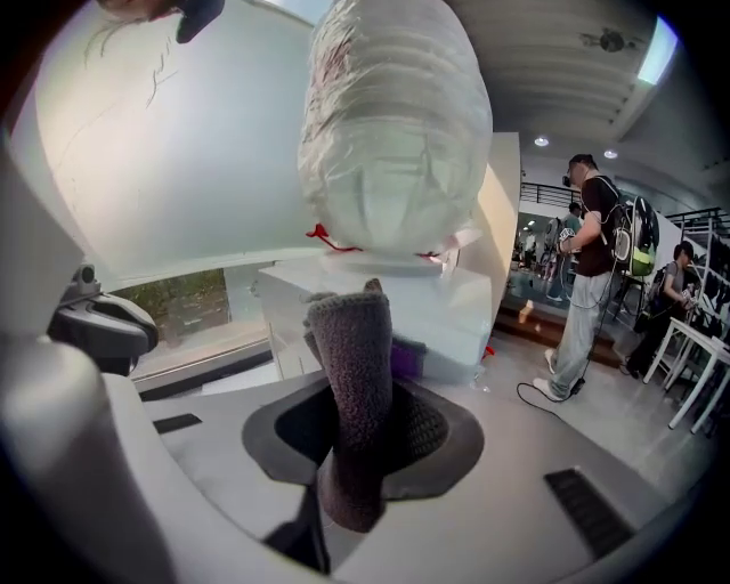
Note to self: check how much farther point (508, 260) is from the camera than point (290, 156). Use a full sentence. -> The distance from the camera to point (508, 260) exceeds that to point (290, 156) by 51 cm.
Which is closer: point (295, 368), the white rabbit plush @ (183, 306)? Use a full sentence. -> I can't find the white rabbit plush in this picture.
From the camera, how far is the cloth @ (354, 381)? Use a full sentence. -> In camera coordinates, the cloth @ (354, 381) has a depth of 7 cm.
